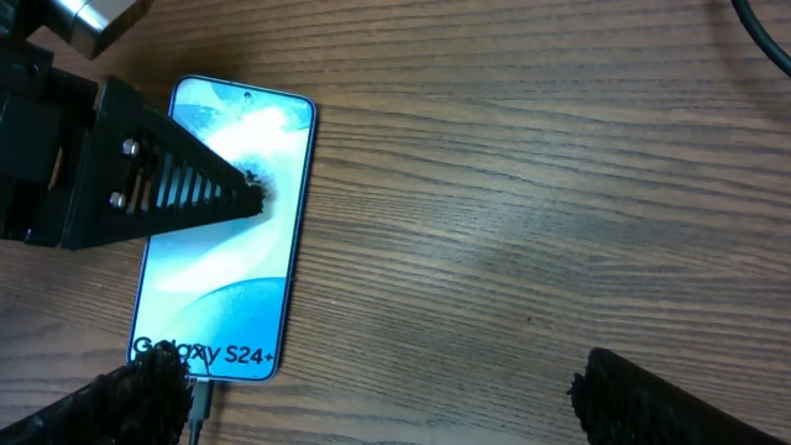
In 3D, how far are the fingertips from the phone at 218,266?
It's 6.1 in.

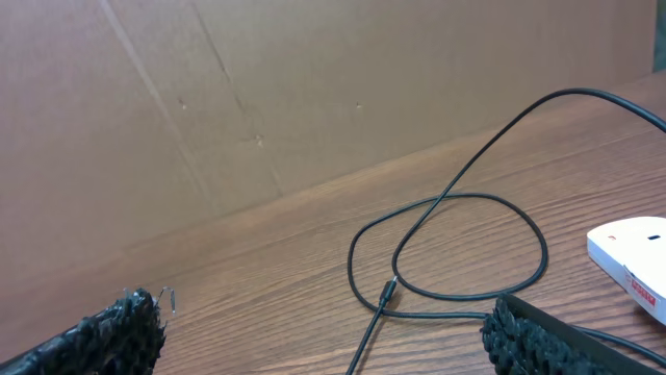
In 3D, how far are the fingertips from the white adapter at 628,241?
It's 11.6 in.

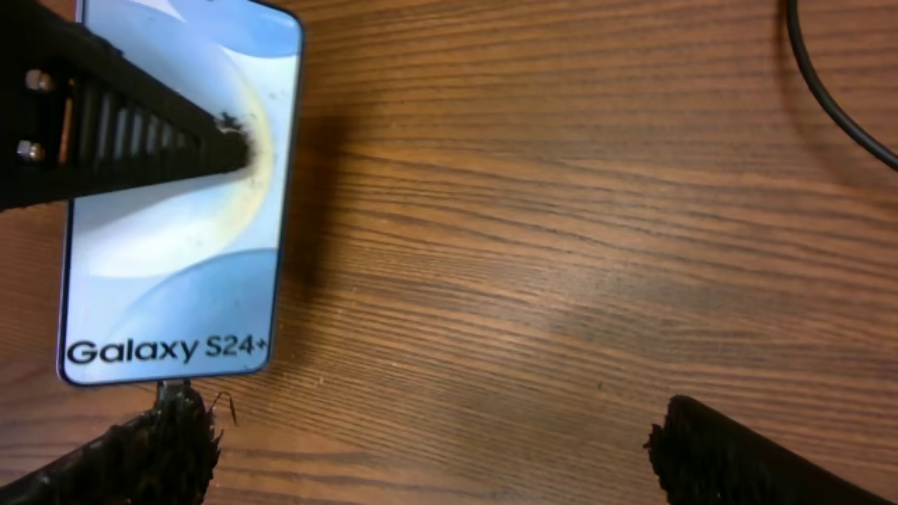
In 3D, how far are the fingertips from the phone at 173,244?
It's 5.5 in.

